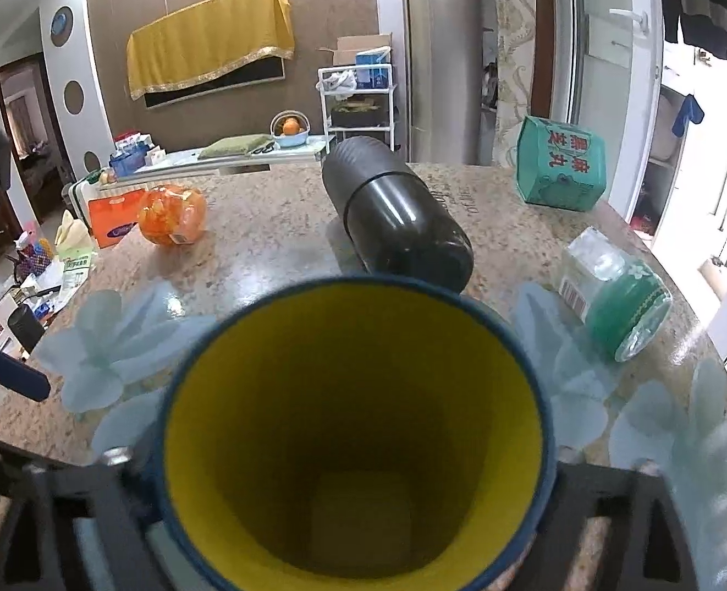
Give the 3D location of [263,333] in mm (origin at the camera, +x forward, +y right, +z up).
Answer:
(80, -25, -9)

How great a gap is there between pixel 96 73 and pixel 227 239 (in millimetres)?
2660

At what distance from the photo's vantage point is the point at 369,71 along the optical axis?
4.004ft

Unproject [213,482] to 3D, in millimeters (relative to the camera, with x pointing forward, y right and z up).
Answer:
(67, -36, -46)

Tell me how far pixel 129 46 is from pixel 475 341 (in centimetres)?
252.5

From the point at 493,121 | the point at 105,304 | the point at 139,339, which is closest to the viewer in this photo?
the point at 139,339

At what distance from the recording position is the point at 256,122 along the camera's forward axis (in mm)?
1767

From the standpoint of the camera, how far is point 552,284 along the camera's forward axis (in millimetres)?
248

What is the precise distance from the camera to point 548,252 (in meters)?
0.280

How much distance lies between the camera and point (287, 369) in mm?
92

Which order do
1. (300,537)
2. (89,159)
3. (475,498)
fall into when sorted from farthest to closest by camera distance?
(89,159) → (300,537) → (475,498)

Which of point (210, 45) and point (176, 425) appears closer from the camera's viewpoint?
point (176, 425)

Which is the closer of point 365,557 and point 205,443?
point 205,443

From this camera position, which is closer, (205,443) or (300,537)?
(205,443)

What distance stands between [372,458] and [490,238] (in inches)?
9.19

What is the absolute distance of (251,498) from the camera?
85 millimetres

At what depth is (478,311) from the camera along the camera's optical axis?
7.3 centimetres

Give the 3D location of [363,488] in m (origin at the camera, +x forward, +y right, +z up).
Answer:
(0.143, 0.001, -0.092)

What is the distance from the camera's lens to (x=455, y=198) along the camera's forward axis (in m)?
0.363

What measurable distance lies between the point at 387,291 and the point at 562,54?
1.504 m

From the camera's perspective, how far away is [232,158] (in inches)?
61.49

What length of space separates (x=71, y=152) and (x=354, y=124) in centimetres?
265.8

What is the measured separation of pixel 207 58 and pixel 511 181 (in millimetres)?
1932
